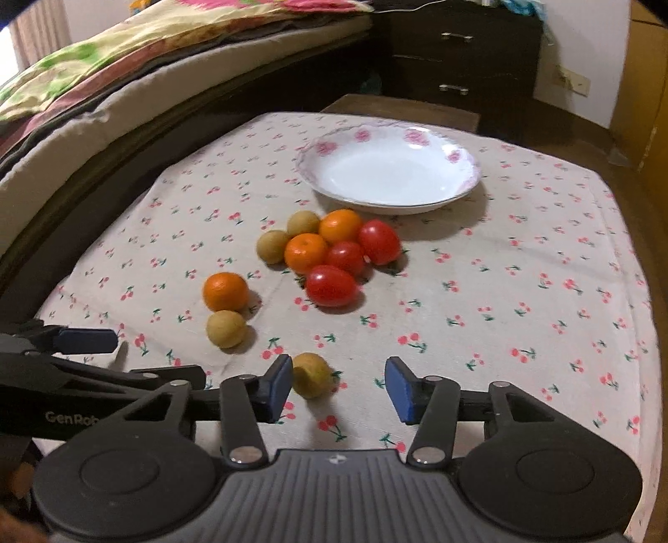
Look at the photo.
<question>Camera-to-surface at (469, 304) range, in centimetres?</question>
<answer>21.8 centimetres.</answer>
<question>how far is it the surface at (492, 244) to the surface at (138, 257)
Use centimetres.</question>
<answer>34.9 centimetres.</answer>
<question>depth from camera for the surface at (392, 52)
Use centimetres.</question>
<answer>90.3 centimetres.</answer>
